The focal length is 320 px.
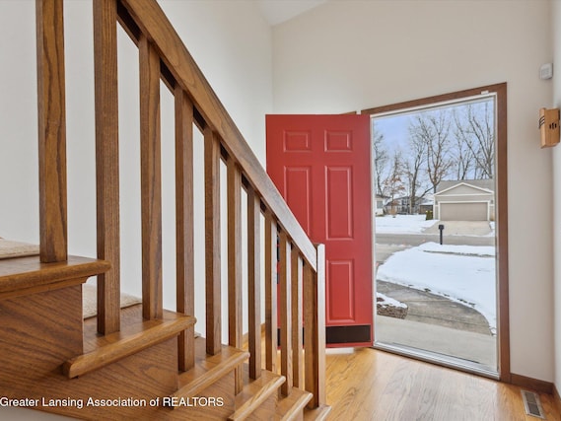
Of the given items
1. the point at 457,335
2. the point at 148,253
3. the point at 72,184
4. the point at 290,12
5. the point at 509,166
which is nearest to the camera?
the point at 148,253

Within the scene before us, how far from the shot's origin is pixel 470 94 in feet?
7.69

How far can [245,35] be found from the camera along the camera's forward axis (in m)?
2.97

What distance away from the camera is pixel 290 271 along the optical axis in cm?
163

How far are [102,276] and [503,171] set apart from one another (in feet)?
8.34

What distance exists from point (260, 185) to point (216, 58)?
1.88 m

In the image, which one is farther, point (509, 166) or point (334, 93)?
point (334, 93)

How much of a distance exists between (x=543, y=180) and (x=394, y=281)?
1383 millimetres

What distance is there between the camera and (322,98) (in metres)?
3.06

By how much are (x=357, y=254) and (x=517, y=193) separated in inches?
49.1

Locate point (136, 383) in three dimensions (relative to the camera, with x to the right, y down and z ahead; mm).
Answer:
(-321, 385, 711)

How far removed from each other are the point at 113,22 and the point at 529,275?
106 inches

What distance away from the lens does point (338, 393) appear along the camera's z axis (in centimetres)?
215

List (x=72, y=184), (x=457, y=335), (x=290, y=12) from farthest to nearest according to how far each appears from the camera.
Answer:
(x=290, y=12) → (x=457, y=335) → (x=72, y=184)

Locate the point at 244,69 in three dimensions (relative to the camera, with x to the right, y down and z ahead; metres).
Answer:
(-0.34, -1.31, 2.94)

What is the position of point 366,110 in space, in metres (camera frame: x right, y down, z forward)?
(0.77, -0.89, 2.81)

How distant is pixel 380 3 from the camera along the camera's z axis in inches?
107

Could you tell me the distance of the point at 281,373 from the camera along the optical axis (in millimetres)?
1473

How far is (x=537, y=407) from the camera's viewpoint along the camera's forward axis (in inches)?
77.2

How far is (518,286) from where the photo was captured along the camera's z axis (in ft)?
7.20

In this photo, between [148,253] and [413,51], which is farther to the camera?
[413,51]

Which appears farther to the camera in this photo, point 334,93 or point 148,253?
point 334,93

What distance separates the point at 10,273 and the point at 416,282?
9.54 feet
